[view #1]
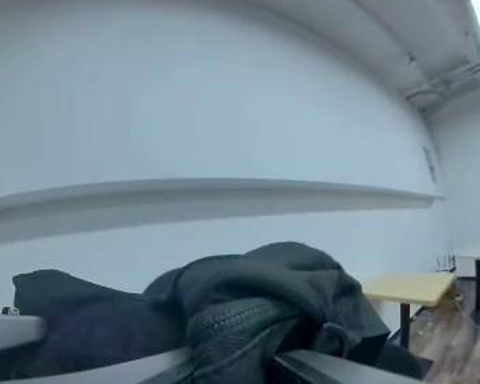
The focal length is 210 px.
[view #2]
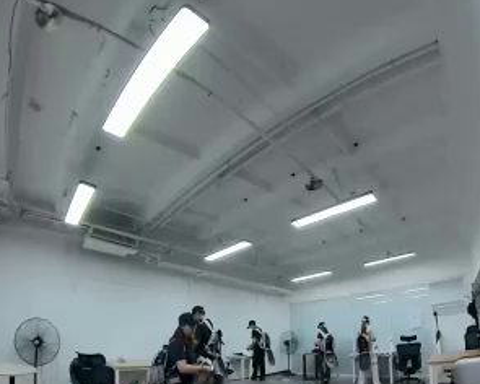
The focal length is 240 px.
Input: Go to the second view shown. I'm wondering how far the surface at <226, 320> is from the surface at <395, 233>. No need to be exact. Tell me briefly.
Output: Roughly 454 cm in a straight line.
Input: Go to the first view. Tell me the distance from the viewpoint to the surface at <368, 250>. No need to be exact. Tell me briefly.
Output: Looks like 143 cm.
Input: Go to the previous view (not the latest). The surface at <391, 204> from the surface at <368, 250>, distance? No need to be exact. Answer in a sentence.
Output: I'd say 64 cm.
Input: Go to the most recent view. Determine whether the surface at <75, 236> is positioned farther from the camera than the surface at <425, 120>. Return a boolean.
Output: true
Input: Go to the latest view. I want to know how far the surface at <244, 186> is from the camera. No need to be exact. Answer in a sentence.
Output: I'd estimate 369 cm.
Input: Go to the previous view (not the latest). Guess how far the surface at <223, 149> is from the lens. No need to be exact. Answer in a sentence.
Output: I'd say 98 cm.
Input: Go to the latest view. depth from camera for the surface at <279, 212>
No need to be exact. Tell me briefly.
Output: Looks like 429 cm.
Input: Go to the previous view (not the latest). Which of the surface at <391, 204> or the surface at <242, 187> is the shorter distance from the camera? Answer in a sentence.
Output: The surface at <242, 187> is closest.
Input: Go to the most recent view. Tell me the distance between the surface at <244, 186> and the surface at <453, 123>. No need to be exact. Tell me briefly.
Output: 281 cm
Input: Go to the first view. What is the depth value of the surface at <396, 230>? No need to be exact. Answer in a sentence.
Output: It's about 170 cm away.
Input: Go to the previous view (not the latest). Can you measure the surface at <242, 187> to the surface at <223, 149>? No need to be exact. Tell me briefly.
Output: Estimated: 23 cm.
